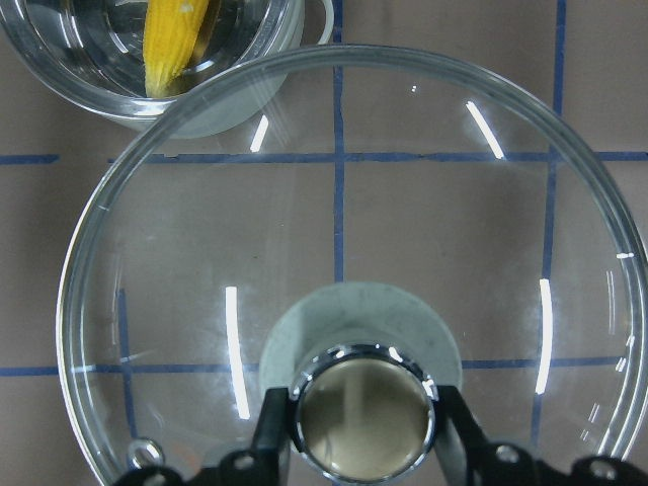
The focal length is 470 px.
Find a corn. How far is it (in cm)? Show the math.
Position in the image: (174, 20)
Opposite edges: (144, 41), (192, 51)
Size in pixels = √((192 − 144)² + (51 − 41)²) = 49 px
True size ≈ 4.0 cm
Depth = focal length × true size / size in pixels = 470 × 4.0 / 49 = 38.4 cm
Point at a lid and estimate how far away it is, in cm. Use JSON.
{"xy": [403, 169], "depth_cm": 51.2}
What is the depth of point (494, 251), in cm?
52.7
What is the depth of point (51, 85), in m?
0.363
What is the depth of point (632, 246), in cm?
18.5
